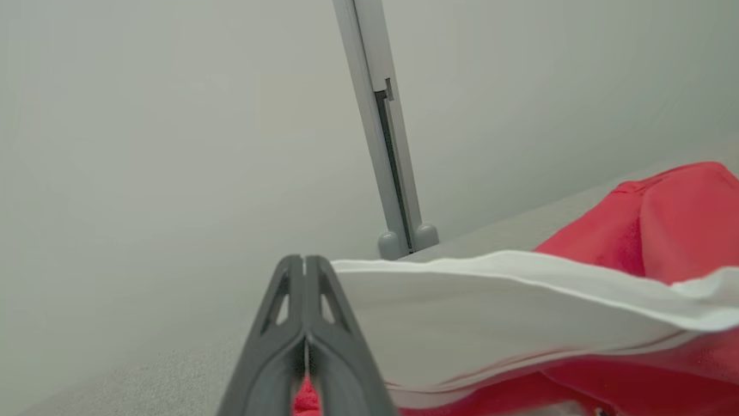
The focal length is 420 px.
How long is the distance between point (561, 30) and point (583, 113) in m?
0.146

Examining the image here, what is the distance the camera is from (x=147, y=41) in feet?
1.798

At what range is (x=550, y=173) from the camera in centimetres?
79.3

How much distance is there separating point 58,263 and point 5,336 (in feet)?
0.573

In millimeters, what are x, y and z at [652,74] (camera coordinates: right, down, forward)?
(474, -225, 772)

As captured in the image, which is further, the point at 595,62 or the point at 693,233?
the point at 595,62

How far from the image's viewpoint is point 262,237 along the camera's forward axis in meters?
0.693

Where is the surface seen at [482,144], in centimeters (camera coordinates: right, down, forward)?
(18.5, -10.4, 73.9)

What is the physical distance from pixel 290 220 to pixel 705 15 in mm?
764

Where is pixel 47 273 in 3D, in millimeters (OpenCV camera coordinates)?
(-514, 103, 601)

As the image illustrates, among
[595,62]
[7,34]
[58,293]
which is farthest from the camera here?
[595,62]

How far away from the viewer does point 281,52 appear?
1.999ft

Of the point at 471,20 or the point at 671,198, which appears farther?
the point at 471,20

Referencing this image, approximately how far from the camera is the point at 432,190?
74.7cm

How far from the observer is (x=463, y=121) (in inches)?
28.21

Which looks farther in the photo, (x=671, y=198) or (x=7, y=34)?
(x=7, y=34)

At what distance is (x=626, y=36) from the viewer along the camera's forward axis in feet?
2.413

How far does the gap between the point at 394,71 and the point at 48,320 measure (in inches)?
27.37

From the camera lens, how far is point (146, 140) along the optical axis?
58.8 centimetres

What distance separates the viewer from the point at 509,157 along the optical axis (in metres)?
0.760

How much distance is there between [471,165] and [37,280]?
742 millimetres

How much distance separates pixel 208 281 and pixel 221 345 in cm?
33.7

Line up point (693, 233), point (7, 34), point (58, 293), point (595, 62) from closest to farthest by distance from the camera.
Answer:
point (693, 233) < point (7, 34) < point (58, 293) < point (595, 62)
